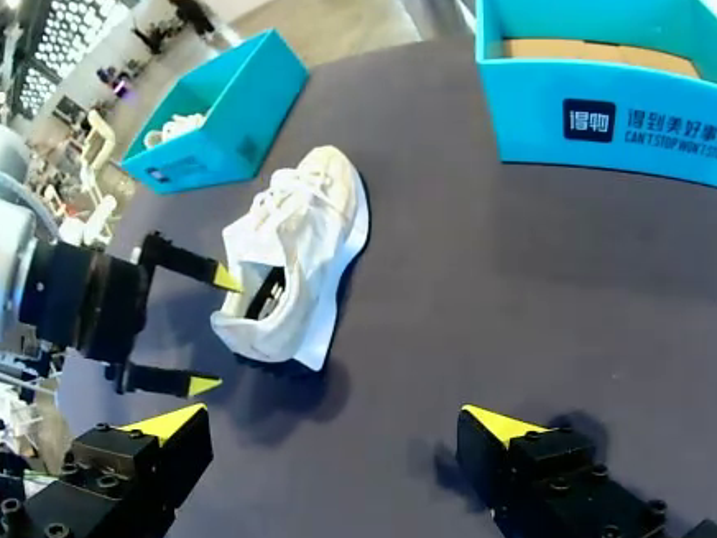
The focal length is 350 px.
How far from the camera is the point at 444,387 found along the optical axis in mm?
299

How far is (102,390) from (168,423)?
2.291ft

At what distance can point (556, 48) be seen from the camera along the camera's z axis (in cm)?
40.2

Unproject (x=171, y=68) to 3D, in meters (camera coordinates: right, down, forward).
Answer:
(-2.960, -3.339, 4.350)

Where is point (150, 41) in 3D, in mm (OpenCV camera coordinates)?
(-4039, -4657, 4891)

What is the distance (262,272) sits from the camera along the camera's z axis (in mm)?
380

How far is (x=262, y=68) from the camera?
552 millimetres

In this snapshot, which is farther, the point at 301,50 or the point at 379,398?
the point at 301,50

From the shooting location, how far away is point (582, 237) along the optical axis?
296 millimetres

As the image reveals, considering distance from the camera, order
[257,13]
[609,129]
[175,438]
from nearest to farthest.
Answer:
[175,438]
[609,129]
[257,13]

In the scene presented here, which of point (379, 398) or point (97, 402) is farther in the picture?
point (97, 402)

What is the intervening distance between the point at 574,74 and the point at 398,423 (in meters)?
0.363

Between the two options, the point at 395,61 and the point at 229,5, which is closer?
the point at 395,61

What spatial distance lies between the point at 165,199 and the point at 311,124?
0.419m

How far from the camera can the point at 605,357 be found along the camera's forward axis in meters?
0.242

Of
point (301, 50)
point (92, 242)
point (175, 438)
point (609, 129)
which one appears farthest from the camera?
point (301, 50)

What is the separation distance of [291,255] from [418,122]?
28.5cm

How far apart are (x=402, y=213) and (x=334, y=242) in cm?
9.3

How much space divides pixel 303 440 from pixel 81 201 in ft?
17.574

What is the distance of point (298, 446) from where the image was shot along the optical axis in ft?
1.087

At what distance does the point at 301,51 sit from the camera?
8.700ft

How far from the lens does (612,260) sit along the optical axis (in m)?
0.273

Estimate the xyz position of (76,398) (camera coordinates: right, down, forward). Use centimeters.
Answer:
(-69.0, 31.3, 59.5)
